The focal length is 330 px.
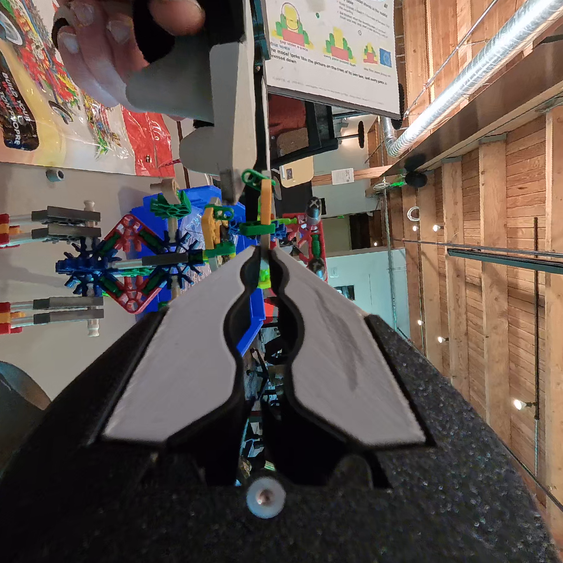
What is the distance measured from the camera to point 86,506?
0.05m

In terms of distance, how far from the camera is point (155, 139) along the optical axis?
45.6cm

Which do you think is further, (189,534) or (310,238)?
(310,238)

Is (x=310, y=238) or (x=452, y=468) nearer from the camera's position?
(x=452, y=468)

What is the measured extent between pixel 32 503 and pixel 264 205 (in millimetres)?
122

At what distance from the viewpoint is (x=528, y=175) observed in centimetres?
393.8

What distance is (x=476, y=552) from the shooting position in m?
0.05

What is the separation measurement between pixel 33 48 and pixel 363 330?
13.25 inches

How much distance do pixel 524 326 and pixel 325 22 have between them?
4929 millimetres

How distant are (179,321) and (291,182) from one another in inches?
87.42

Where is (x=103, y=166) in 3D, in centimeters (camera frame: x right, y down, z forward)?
(-18.3, -11.7, 33.3)

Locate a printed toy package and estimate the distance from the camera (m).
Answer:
[1,40], 0.226 m

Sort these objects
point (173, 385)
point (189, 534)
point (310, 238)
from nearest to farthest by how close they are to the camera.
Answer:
point (189, 534)
point (173, 385)
point (310, 238)

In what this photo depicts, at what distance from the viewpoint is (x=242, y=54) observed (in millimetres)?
136

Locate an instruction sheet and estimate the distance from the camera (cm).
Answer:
(335, 40), 46.0 cm

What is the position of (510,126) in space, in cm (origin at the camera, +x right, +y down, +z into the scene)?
(262.4, -177.8, 396.0)

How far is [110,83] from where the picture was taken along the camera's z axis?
181 millimetres

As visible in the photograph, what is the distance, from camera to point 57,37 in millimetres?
176

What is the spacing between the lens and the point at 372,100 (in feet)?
1.69
